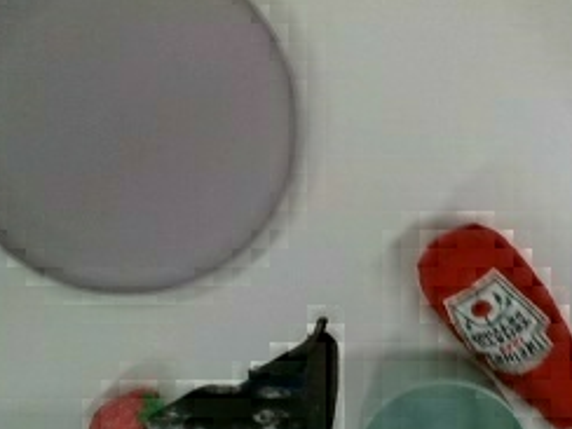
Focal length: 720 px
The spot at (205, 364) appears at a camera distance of 524 mm.
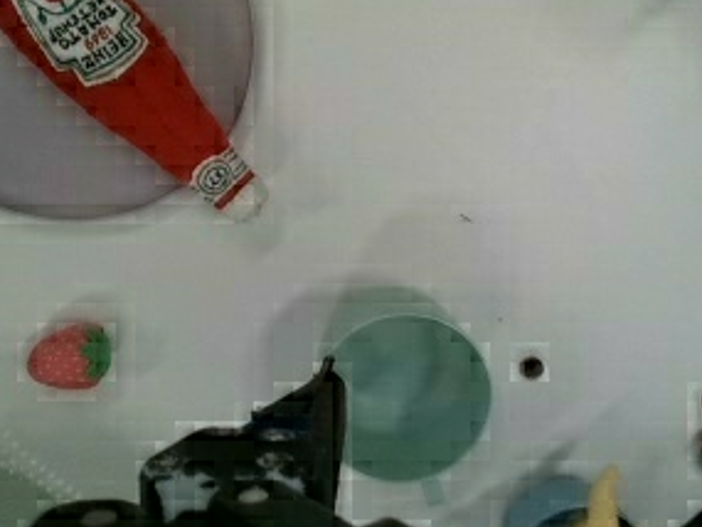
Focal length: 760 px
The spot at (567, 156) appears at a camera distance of 509 mm.
